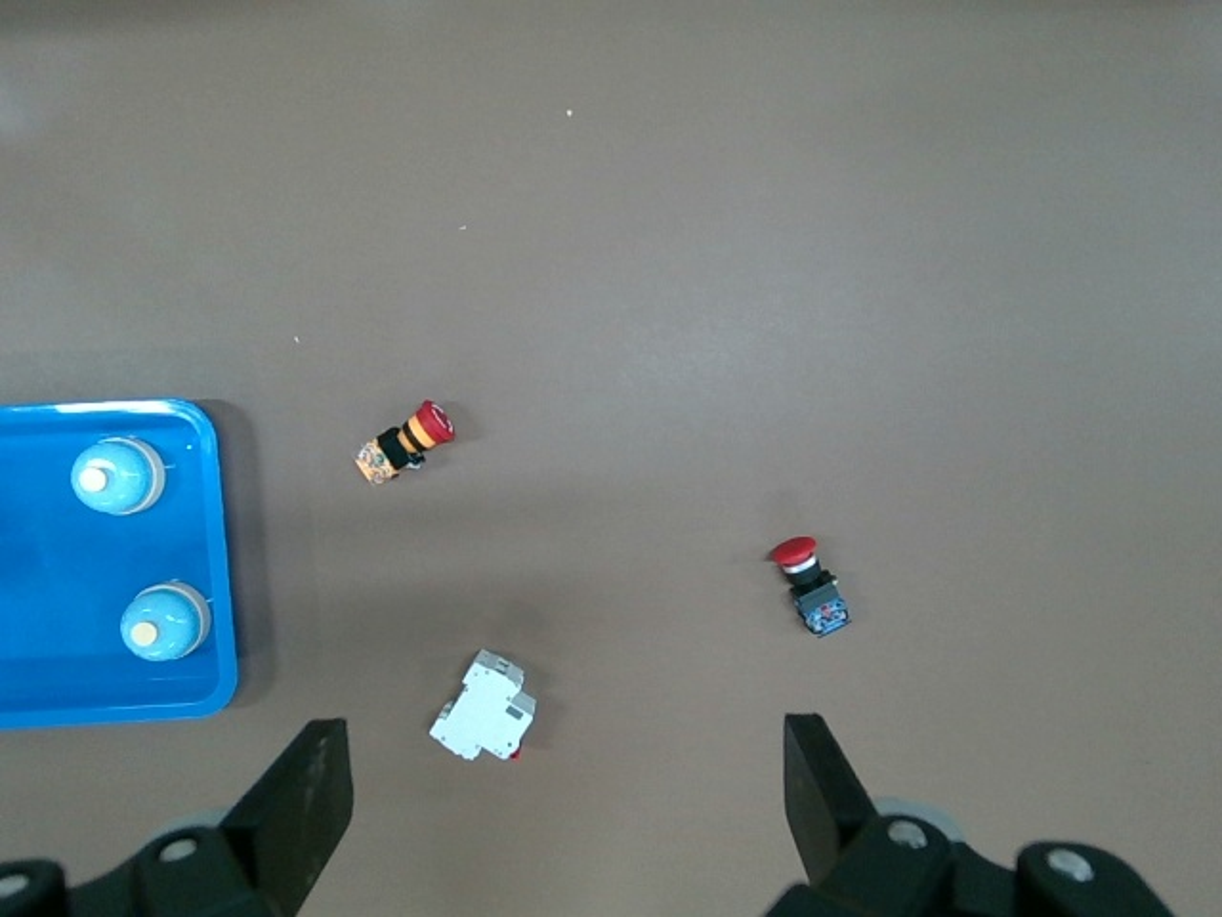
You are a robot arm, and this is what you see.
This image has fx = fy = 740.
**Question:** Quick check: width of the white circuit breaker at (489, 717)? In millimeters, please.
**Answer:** 60

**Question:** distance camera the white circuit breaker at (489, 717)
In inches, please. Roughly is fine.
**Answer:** 24

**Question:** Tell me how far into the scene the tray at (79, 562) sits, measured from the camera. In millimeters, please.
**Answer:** 626

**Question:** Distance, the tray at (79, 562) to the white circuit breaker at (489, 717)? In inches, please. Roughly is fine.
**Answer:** 15

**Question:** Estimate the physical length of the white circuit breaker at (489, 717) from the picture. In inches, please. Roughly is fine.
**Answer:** 3

